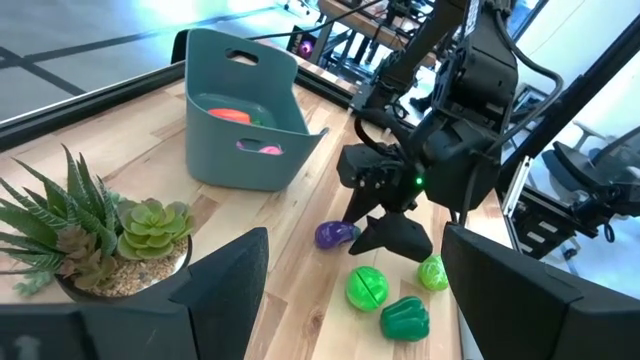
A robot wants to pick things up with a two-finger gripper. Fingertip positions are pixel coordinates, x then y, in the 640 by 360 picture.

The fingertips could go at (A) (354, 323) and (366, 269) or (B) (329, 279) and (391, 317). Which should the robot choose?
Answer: A

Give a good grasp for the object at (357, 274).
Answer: [[338, 272], [383, 315]]

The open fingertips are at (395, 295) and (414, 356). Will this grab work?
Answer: Yes

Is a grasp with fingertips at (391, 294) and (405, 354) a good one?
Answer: Yes

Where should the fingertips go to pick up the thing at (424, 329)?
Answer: [[394, 300], [407, 348]]

